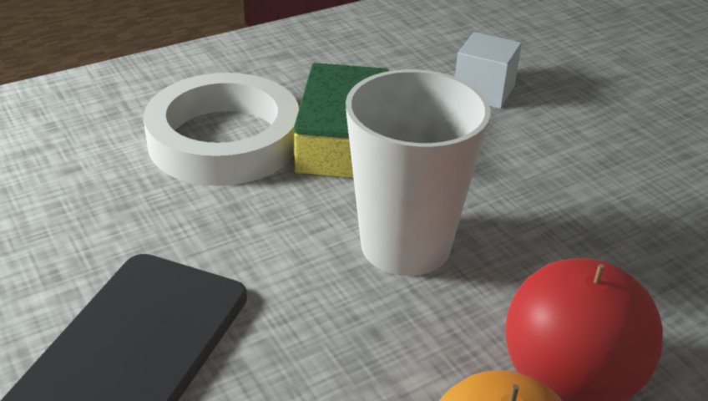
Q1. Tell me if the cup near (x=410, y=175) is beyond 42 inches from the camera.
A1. No.

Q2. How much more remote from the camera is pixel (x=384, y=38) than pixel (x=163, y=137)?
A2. 6.7 inches.

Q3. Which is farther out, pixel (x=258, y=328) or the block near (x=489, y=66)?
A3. The block near (x=489, y=66).

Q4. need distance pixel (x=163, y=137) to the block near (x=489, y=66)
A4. 9.5 inches.

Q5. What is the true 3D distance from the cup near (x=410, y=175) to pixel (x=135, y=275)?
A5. 6.5 inches.

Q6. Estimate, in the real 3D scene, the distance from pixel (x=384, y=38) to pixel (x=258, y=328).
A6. 13.7 inches.

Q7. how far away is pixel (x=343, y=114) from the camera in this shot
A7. 22.0 inches.

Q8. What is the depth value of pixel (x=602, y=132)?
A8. 24.4 inches.

